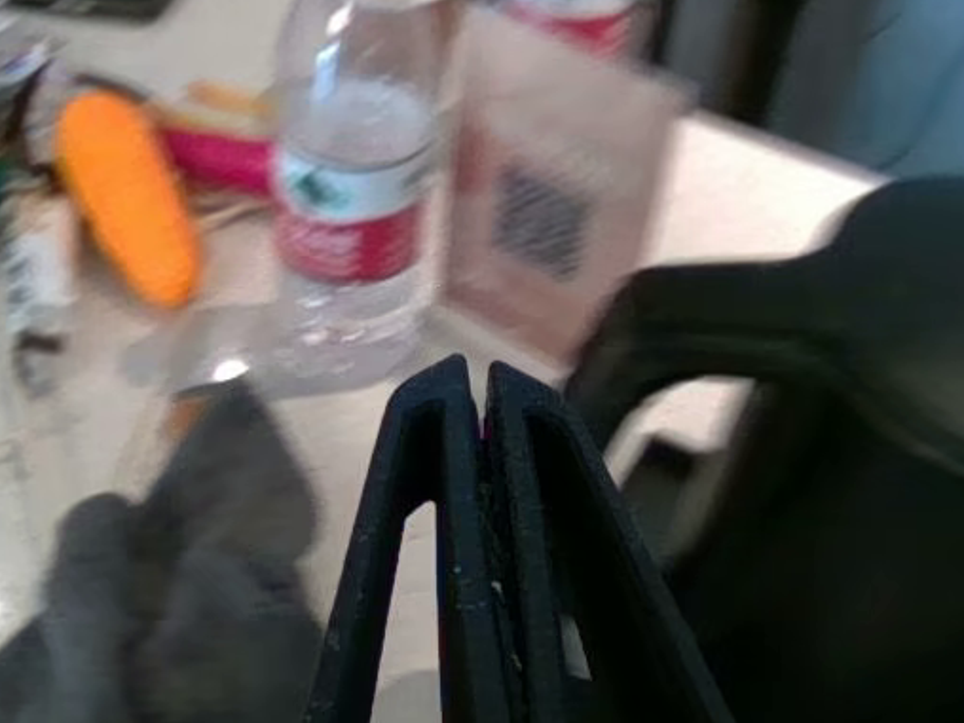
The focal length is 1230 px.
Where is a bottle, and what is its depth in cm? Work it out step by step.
Pixel: (357, 48)
Endpoints: (278, 126), (437, 135)
Span in the image = √((437 − 278)² + (135 − 126)²) = 159 px
Physical span ≈ 6.2 cm
Distance from the camera = focal length × physical span ÷ span in the image = 1230 × 6.2 ÷ 159 = 48.0 cm
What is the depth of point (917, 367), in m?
0.30
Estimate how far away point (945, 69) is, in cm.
179.2
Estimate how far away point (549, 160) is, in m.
0.49
